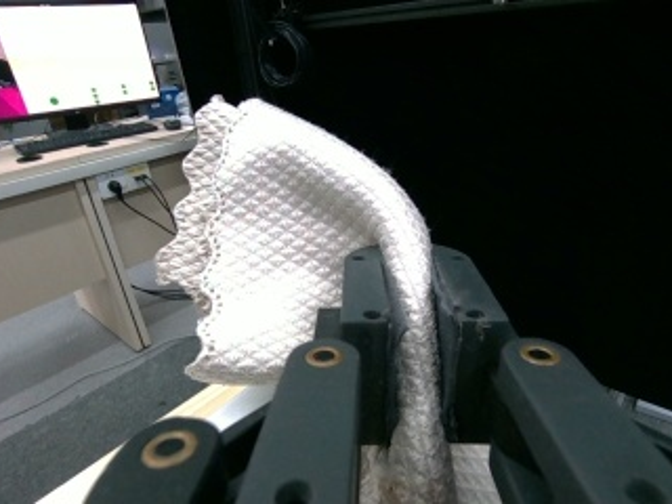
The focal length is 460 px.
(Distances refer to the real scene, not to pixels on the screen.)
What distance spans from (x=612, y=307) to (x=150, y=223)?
1.445 m

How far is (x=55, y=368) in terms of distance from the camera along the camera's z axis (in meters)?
1.739

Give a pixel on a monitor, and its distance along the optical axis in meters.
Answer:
[49, 53], 1.606 meters

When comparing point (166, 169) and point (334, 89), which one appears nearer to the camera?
point (334, 89)

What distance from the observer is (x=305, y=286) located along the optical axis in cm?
12.7

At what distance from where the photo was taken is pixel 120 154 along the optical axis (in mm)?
1495

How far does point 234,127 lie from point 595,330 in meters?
1.108

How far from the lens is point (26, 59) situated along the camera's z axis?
1580 millimetres

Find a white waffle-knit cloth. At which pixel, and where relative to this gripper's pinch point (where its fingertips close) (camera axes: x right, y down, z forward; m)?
(290, 229), offset (-0.030, -0.014, 0.015)

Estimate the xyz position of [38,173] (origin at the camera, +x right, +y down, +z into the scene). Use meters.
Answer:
(-0.844, -0.224, 1.352)

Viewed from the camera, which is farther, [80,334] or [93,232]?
[80,334]

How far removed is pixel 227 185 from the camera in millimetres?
131

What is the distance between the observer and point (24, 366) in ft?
5.815

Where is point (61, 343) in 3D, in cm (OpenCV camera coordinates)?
(-108.8, 36.5, 188.3)

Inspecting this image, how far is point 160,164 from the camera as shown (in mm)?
1589

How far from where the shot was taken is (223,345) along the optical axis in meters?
0.121

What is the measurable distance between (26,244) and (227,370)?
1555 mm

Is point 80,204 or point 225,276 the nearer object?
point 225,276
